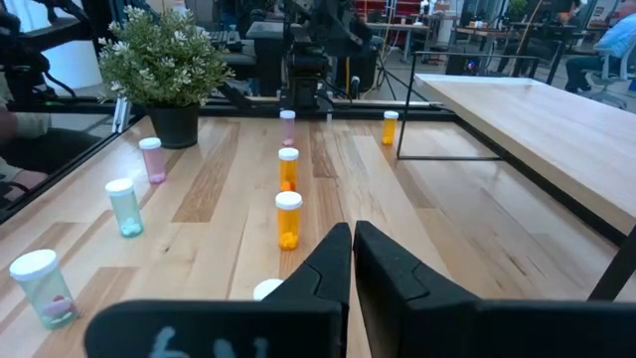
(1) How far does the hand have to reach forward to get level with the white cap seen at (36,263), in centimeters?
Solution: 10.0
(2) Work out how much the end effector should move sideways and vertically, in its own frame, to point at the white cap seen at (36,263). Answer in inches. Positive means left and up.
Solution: (8.7, -3.2)
